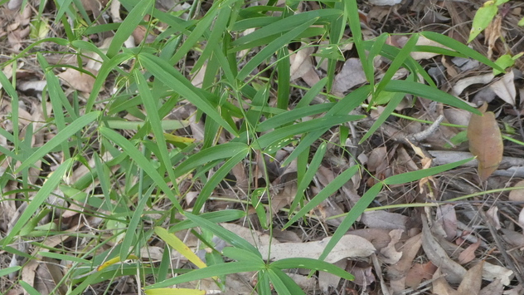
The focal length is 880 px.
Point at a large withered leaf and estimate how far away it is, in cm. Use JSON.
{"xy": [485, 142], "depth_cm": 70.5}
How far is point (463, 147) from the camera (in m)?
0.740
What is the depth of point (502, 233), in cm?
70.9
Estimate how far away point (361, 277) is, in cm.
71.4
